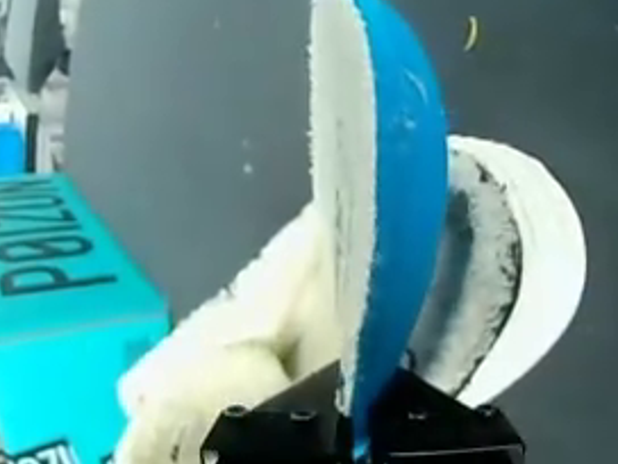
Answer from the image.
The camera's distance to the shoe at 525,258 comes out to 11cm.
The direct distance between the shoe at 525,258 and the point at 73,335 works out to 31cm.
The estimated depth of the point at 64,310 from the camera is 32cm.
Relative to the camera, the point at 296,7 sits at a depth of 22cm.
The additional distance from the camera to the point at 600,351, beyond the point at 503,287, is 2cm.
